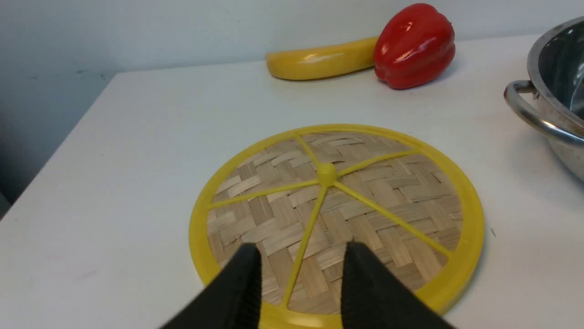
**Camera distance of the surface at <243, 116> in cm? A rough figure will do. Return JSON.**
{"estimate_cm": 46}

**Which is closer: the surface at <364, 96>, the surface at <161, 291>? Return JSON.**
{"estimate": "surface at <161, 291>"}

**Would you say the surface at <545, 205> or the surface at <447, 17> is farther from the camera? Return JSON.**
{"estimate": "surface at <447, 17>"}

**how far is it the surface at <243, 116> to the surface at <545, 205>
Give it in cm. A rough figure will do. Return JSON.**
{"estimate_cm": 30}

